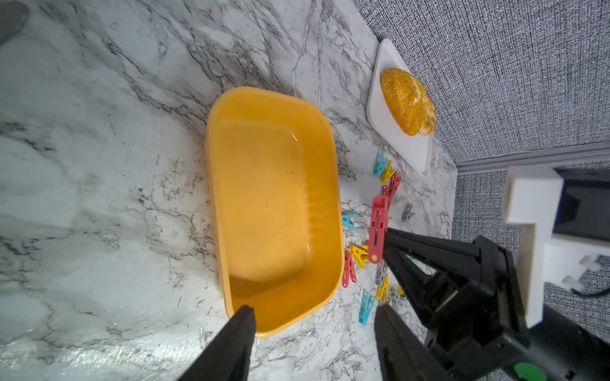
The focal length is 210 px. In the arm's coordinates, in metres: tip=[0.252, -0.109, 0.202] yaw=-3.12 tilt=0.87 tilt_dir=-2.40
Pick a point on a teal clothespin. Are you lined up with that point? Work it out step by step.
Teal clothespin: pixel (367, 303)
Spot straight below the gripper: (216, 260)
Offset right in the image ≈ 0.304 m
Offset up in the image ≈ -0.135 m
Image right, in the arm's axes = (cos(yaw), sin(yaw)) = (cos(-3.12), sin(-3.12)) = (-1.000, -0.022)
Image up, in the arm's axes = (-sin(yaw), cos(yaw)) = (0.022, -1.000)
Move = offset right * image right + offset up * image up = 0.304 * (-1.000, -0.022) + (-0.135) * (0.022, -1.000) = (-0.307, 0.128) m
Target = tip + move = (0.252, -0.109) + (-0.307, 0.128) = (-0.055, 0.019) m
Length of the move = sqrt((-0.307)^2 + 0.128^2) = 0.333 m
Lined up (within 0.02 m)? 0.333 >= 0.02, so no
